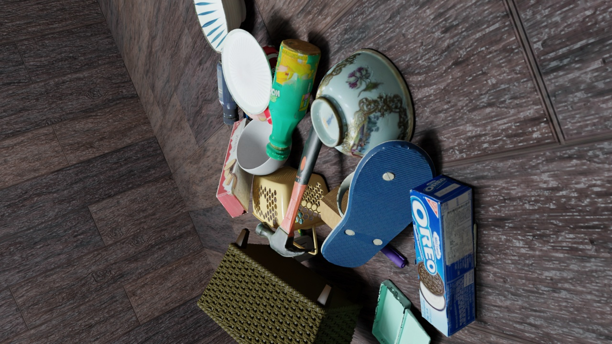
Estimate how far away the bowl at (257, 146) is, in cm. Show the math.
Opposite edges: (260, 120), (260, 175)
Physical size: about 11.8 cm
Size in pixels = 175 - 120 = 55 px
Focal length: about 440 px
Depth = focal length * physical size / size in pixels = 440 * 11.8 / 55 = 94.4 cm
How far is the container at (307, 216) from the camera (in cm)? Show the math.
Opposite edges: (254, 175), (316, 253)
Physical size: about 21.5 cm
Size in pixels = sqrt((316 - 254)^2 + (253 - 175)^2) = 100 px
Depth = focal length * physical size / size in pixels = 440 * 21.5 / 100 = 94.6 cm
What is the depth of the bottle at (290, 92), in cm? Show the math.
Opposite edges: (301, 40), (275, 159)
Physical size: about 21.3 cm
Size in pixels = sqrt((301 - 275)^2 + (159 - 40)^2) = 122 px
Depth = focal length * physical size / size in pixels = 440 * 21.3 / 122 = 76.8 cm
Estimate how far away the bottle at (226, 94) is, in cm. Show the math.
Opposite edges: (218, 61), (232, 125)
Physical size: about 15.9 cm
Size in pixels = sqrt((232 - 218)^2 + (125 - 61)^2) = 66 px
Depth = focal length * physical size / size in pixels = 440 * 15.9 / 66 = 106.0 cm
